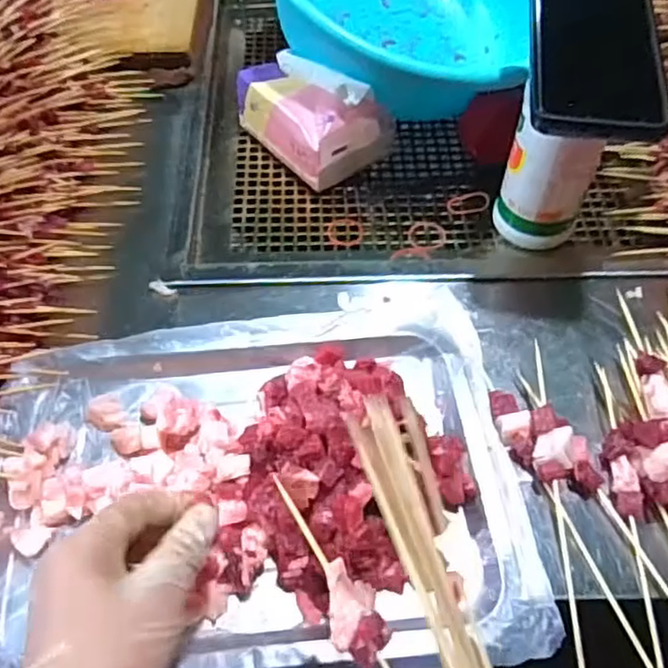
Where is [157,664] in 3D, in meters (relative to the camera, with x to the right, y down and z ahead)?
(-0.069, 0.130, 0.261)

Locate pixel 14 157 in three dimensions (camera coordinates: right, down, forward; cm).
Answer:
(-24.4, -13.5, 49.1)

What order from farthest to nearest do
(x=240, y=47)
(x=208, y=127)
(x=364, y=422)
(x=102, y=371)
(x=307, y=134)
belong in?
1. (x=240, y=47)
2. (x=208, y=127)
3. (x=307, y=134)
4. (x=102, y=371)
5. (x=364, y=422)

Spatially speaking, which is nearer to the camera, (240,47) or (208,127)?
(208,127)

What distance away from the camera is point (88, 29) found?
2.009ft

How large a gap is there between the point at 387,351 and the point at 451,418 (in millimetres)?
63

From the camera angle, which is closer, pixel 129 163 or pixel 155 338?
pixel 155 338

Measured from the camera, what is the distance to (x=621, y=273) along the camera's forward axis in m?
0.50

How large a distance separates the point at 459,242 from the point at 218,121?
0.26 meters

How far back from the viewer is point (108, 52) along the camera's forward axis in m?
0.60

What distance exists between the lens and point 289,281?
1.627ft

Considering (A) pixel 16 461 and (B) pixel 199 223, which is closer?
(A) pixel 16 461

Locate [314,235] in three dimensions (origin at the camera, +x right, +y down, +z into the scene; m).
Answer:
(-0.017, -0.083, 0.549)

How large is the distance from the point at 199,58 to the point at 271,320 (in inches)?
13.08

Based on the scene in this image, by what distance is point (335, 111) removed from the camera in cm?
53.7

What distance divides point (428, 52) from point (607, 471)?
442 millimetres

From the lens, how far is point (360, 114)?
55.2 centimetres

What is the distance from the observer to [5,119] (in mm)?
506

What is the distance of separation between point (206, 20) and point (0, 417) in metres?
0.46

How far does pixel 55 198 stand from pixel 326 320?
0.800ft

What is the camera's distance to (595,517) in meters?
0.40

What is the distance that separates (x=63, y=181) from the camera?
523mm

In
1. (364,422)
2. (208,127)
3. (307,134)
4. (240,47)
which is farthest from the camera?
(240,47)
